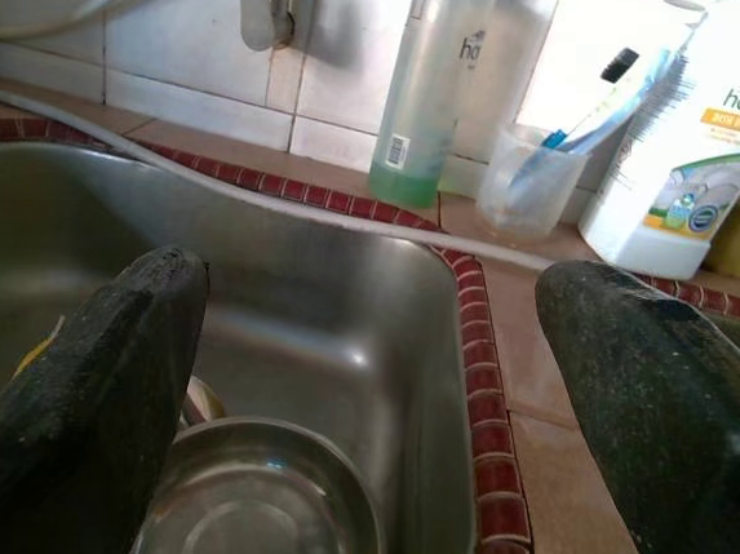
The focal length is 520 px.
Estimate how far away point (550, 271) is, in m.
0.10
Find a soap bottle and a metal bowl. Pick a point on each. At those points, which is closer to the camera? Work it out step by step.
Soap bottle: at (443, 40), depth: about 37.4 cm
Metal bowl: at (253, 487), depth: about 33.8 cm
Comparison: 33.8 < 37.4
Closer to the camera: metal bowl
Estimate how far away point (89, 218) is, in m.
0.45
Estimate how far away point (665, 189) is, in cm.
37.5
